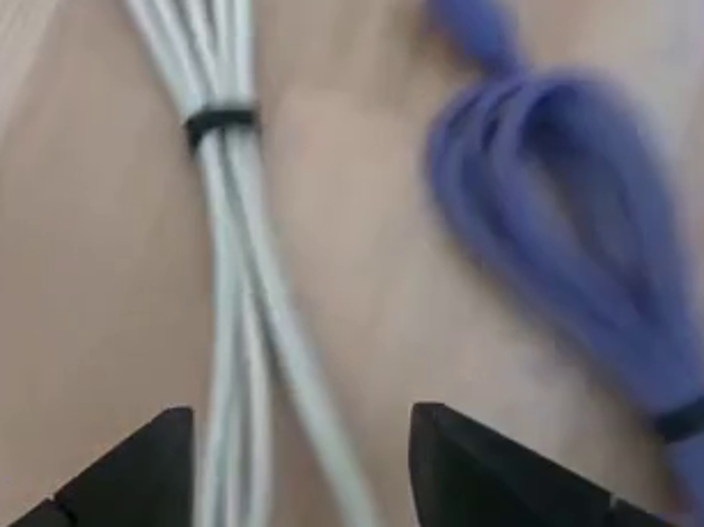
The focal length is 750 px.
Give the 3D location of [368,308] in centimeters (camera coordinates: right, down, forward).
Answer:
(0.2, 0.8, 13.5)

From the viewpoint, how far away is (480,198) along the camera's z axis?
0.430 feet

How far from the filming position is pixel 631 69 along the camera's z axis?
14.6cm

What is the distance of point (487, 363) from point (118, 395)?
66 mm

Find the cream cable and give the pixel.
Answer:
(225,234)

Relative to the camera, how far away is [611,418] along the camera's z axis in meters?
0.136

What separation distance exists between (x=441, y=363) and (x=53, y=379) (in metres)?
0.070

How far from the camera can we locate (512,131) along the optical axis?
0.131 meters

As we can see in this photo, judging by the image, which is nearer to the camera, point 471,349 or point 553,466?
point 553,466

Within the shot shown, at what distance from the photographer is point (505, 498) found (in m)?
0.077

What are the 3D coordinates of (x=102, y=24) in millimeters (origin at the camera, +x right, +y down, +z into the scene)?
(-48, -46, 137)

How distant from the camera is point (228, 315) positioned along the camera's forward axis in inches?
5.04

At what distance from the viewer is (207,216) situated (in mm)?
133

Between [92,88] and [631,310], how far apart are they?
0.103 metres

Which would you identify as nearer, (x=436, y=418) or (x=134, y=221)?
(x=436, y=418)

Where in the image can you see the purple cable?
[592,255]

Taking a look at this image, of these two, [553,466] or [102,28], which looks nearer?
[553,466]

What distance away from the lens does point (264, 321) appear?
0.130 metres

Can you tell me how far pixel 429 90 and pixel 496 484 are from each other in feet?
0.272
